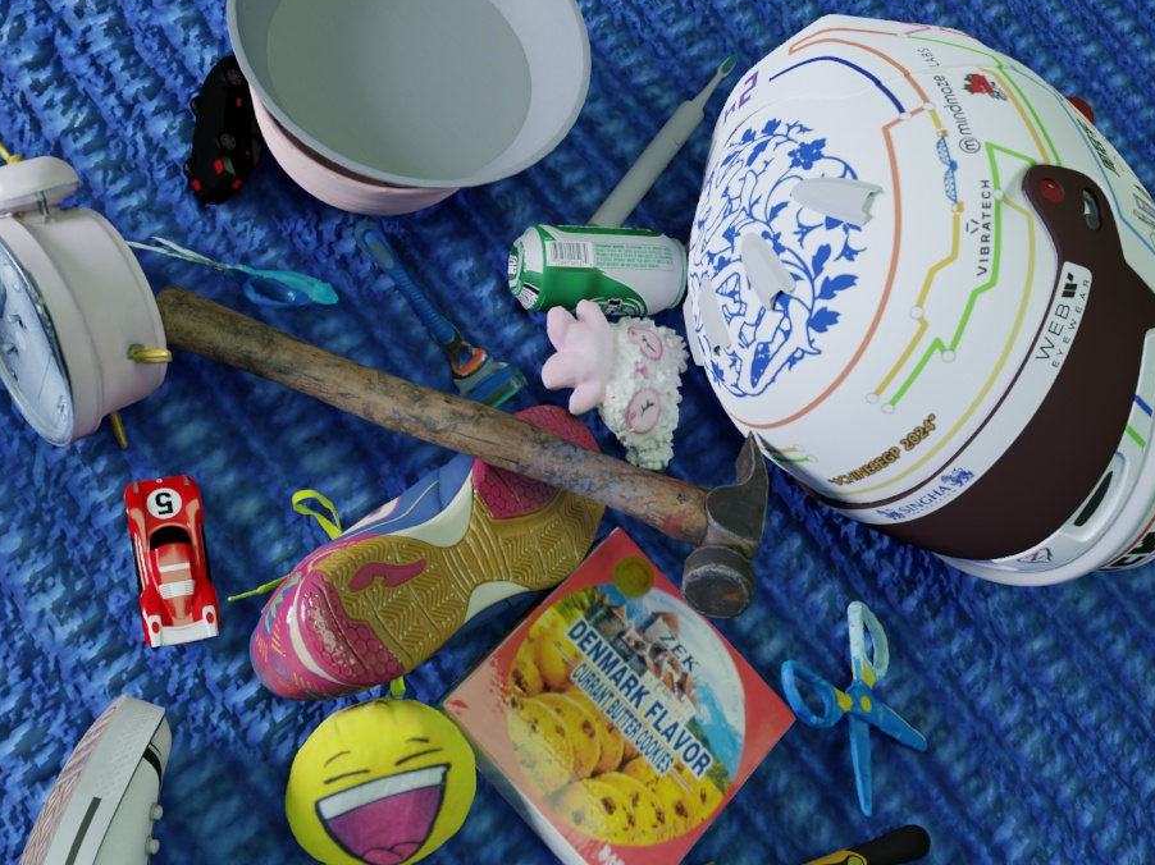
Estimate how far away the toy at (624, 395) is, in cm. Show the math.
Opposite edges: (641, 317), (641, 467)
Actual size parallel to the image plane: about 8.8 cm
Size in the image = 467 - 317 = 150 px
Focal length: about 1170 px
Distance from the camera = focal length * actual size / size in the image = 1170 * 8.8 / 150 = 68.6 cm
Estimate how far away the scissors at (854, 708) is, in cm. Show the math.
Opposite edges: (781, 671), (872, 805)
Actual size parallel to the image plane: about 9.2 cm
Size in the image = sqrt((872 - 781)^2 + (805 - 671)^2) = 162 px
Distance from the camera = focal length * actual size / size in the image = 1170 * 9.2 / 162 = 66.4 cm
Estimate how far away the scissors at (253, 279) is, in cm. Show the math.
Opposite edges: (129, 246), (339, 299)
Actual size parallel to the image plane: about 11.8 cm
Size in the image = sqrt((339 - 129)^2 + (299 - 246)^2) = 217 px
Distance from the camera = focal length * actual size / size in the image = 1170 * 11.8 / 217 = 63.6 cm
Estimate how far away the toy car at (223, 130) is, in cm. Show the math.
Opposite edges: (233, 55), (216, 204)
Actual size parallel to the image plane: about 8.8 cm
Size in the image = sqrt((233 - 216)^2 + (204 - 55)^2) = 150 px
Distance from the camera = focal length * actual size / size in the image = 1170 * 8.8 / 150 = 68.6 cm
